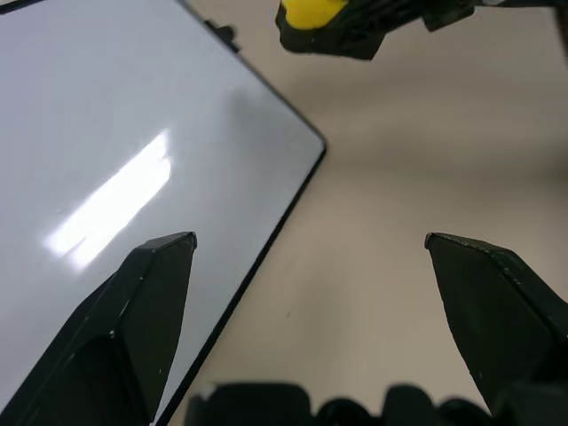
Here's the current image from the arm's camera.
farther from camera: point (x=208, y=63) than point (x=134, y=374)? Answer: yes
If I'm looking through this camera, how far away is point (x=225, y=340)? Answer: Roughly 18.9 centimetres from the viewpoint.
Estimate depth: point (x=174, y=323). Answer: Close to 8.4 centimetres.
